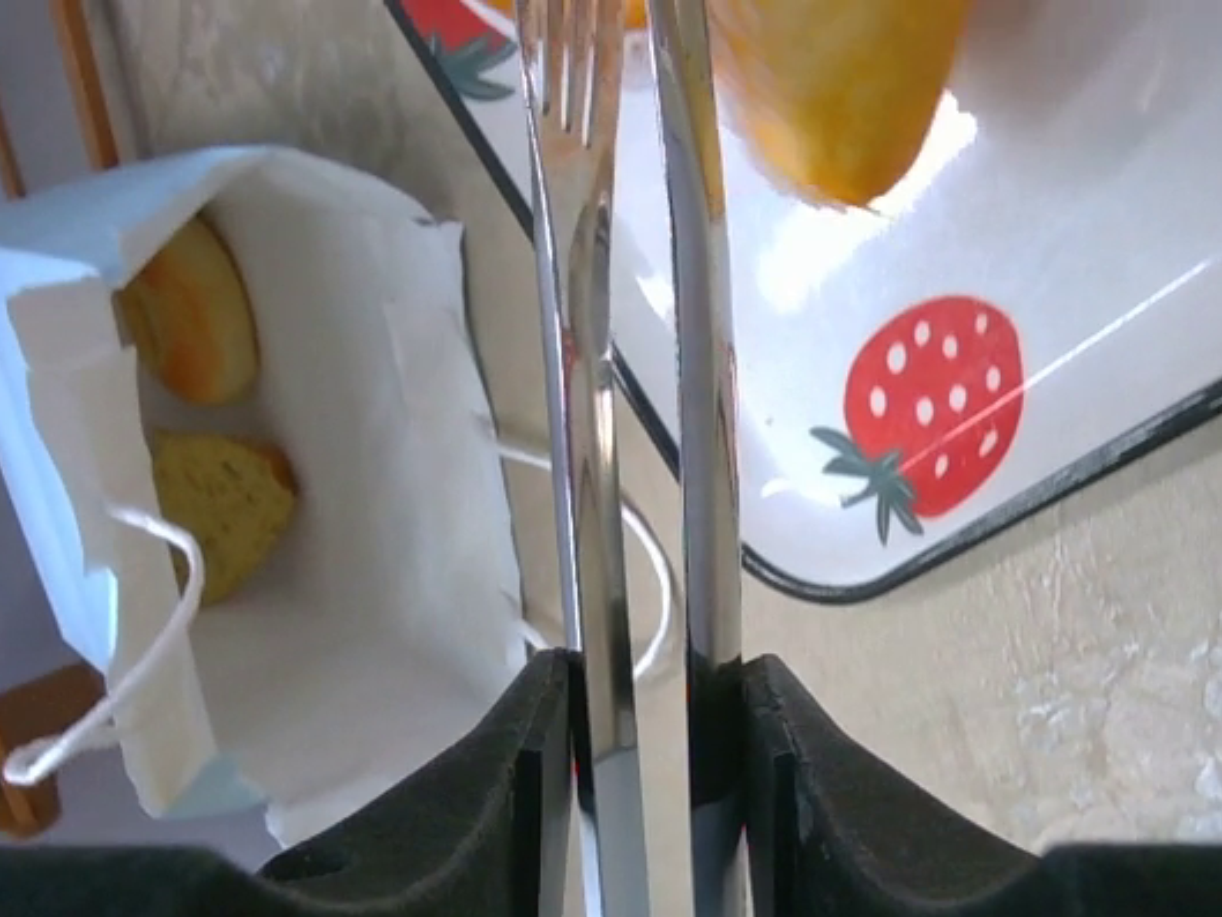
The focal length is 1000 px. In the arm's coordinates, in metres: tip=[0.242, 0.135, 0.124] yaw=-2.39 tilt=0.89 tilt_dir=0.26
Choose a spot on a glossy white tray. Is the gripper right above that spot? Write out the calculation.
Glossy white tray: at (1213, 179)
Where the gripper would land: (1013, 482)
Gap right in the image ≈ 0.022 m
Gap up in the image ≈ 0.062 m
Image right, in the arm's axes = (cos(yaw), sin(yaw)) = (cos(-2.39), sin(-2.39)) = (-0.731, -0.683)
Image up, in the arm's axes = (-sin(yaw), cos(yaw)) = (0.683, -0.731)
Move = gap right · image right + gap up · image up = 0.022 · (-0.731, -0.683) + 0.062 · (0.683, -0.731) = (0.026, -0.060) m
New position = tip + move = (0.242, 0.135) + (0.026, -0.060) = (0.268, 0.075) m
Length of the move = √(0.026² + (-0.060)²) = 0.065 m
Lined up (within 0.02 m)? 0.065 ≥ 0.02, so no
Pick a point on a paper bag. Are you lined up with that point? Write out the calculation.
Paper bag: at (345, 668)
Where the gripper would land: (1013, 482)
Gap right in the image ≈ -0.301 m
Gap up in the image ≈ -0.188 m
Image right, in the arm's axes = (cos(yaw), sin(yaw)) = (cos(-2.39), sin(-2.39)) = (-0.731, -0.683)
Image up, in the arm's axes = (-sin(yaw), cos(yaw)) = (0.683, -0.731)
Move = gap right · image right + gap up · image up = -0.301 · (-0.731, -0.683) + (-0.188) · (0.683, -0.731) = (0.092, 0.343) m
New position = tip + move = (0.242, 0.135) + (0.092, 0.343) = (0.334, 0.478) m
Length of the move = √(0.092² + 0.343²) = 0.355 m
Lined up (within 0.02 m)? 0.355 ≥ 0.02, so no
